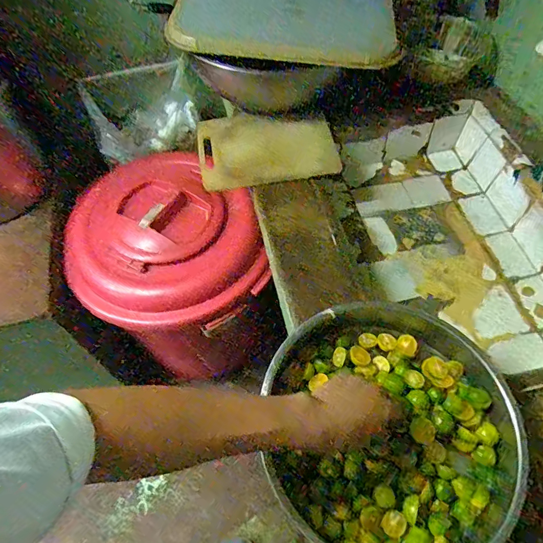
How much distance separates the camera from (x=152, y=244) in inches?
38.56

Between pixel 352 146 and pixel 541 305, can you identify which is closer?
pixel 541 305

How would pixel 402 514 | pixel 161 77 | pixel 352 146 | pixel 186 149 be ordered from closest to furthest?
pixel 402 514 < pixel 352 146 < pixel 161 77 < pixel 186 149

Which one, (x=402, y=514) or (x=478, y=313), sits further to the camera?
(x=478, y=313)

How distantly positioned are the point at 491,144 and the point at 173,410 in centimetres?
88.0

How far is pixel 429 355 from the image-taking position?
0.589 metres

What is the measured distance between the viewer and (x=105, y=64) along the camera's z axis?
0.919 metres

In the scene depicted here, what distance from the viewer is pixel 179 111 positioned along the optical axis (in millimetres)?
1163

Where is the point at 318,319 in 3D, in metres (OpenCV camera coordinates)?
(0.068, 0.069, 0.588)

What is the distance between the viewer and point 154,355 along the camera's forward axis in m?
0.942

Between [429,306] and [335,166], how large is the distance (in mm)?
379

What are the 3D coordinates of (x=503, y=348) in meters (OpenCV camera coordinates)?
(0.418, 0.138, 0.729)

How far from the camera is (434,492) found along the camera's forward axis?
0.500 metres

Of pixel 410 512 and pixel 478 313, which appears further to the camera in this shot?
pixel 478 313

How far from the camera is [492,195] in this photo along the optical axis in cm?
89.8

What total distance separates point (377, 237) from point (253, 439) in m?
0.564

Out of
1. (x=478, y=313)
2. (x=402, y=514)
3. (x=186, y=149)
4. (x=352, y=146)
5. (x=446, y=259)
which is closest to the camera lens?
(x=402, y=514)

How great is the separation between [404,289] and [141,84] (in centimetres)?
81.7

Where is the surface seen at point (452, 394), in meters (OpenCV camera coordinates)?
(0.245, 0.167, 0.550)

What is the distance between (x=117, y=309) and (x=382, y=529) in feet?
2.270

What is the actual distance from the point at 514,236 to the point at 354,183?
35.5cm

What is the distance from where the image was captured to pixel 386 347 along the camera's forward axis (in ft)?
1.993

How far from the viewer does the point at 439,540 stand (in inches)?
18.86
